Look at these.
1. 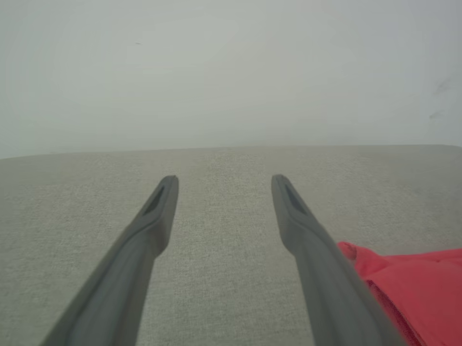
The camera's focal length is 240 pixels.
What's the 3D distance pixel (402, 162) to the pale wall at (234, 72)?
39.2 cm
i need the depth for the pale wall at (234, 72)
54.4 cm
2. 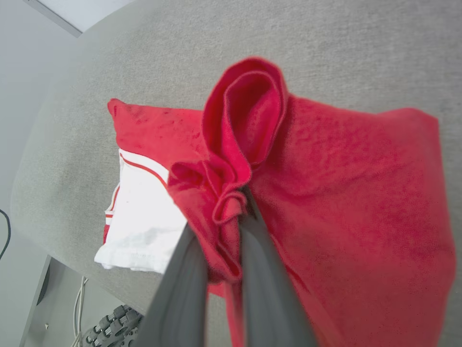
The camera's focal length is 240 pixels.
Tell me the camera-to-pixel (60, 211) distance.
34.7 cm
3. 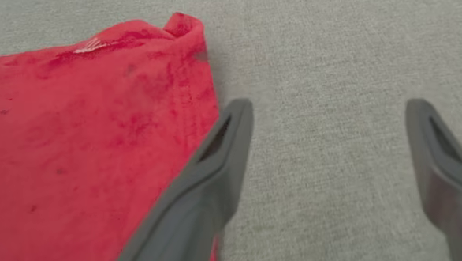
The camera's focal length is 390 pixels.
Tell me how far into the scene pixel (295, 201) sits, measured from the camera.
17.4 cm
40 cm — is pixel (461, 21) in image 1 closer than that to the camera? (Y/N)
N
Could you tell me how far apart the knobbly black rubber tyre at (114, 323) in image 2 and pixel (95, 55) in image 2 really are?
53.3 cm
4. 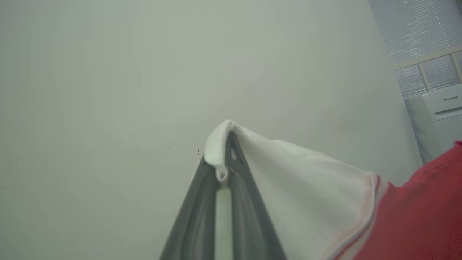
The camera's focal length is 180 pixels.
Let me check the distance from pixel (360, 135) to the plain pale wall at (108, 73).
90.2 cm
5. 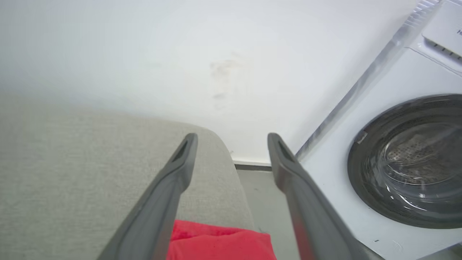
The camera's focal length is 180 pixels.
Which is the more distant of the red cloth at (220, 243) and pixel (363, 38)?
pixel (363, 38)
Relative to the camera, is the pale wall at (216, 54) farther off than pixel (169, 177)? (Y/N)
Y
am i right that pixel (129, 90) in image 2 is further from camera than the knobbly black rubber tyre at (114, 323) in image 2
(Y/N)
N
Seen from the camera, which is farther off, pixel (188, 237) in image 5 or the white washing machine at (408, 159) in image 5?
the white washing machine at (408, 159) in image 5
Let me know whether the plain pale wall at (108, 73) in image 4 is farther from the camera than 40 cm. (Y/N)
Y
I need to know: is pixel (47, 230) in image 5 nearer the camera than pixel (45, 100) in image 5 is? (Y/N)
Y
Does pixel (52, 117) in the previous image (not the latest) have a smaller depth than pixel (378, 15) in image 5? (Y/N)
Y
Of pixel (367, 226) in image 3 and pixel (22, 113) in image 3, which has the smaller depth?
pixel (367, 226) in image 3
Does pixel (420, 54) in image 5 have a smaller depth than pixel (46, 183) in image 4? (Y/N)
N
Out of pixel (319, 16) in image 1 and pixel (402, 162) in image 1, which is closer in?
pixel (402, 162) in image 1
